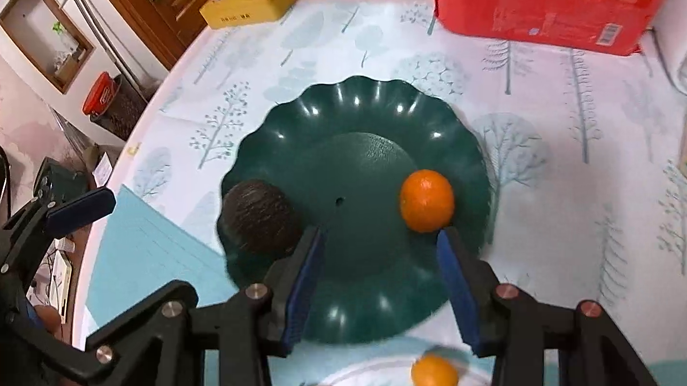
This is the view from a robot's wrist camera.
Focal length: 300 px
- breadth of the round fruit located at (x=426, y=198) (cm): 3.9
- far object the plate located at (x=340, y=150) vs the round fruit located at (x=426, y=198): plate
